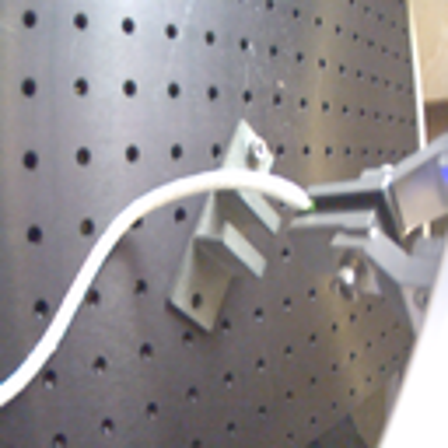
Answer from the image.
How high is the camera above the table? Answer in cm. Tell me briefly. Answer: It's 16.9 centimeters up.
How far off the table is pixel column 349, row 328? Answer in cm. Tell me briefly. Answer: It's 0.0 centimeters up.
